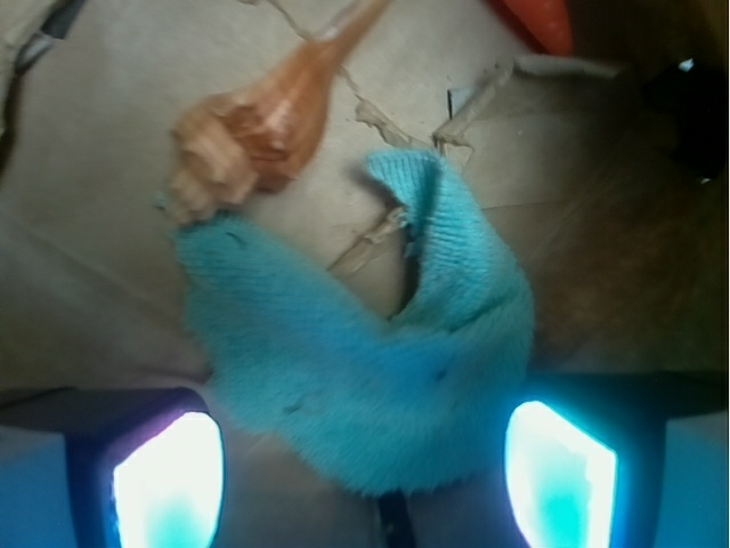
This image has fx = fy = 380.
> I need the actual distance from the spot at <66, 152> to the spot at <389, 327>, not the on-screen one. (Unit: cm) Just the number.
10.2
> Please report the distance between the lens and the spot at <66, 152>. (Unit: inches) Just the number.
3.9
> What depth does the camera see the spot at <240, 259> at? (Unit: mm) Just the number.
107
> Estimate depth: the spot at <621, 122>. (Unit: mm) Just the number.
117
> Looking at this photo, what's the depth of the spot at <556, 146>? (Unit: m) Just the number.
0.120
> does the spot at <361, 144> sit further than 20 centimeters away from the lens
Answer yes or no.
No.
